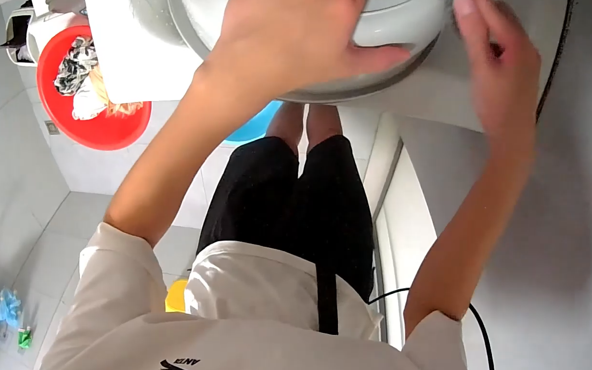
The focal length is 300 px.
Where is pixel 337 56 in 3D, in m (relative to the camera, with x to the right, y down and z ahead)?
(0.031, -0.089, 0.192)

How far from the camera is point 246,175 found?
63.9 cm

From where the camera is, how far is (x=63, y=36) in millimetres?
464

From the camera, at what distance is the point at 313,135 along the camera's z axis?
2.554ft

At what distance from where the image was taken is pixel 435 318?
0.296 metres

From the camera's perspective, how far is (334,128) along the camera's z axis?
2.652ft

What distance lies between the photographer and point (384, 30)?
0.204 meters

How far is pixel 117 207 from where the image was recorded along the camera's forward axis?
0.879ft

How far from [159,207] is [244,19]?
193 millimetres

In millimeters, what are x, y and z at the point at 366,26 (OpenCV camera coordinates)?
(56, -119, 196)

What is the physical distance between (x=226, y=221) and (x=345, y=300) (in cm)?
24.5

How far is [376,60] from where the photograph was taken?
8.34 inches

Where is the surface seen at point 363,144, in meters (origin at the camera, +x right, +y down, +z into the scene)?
(0.290, -0.173, 1.241)

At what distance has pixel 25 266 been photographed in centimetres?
108.3
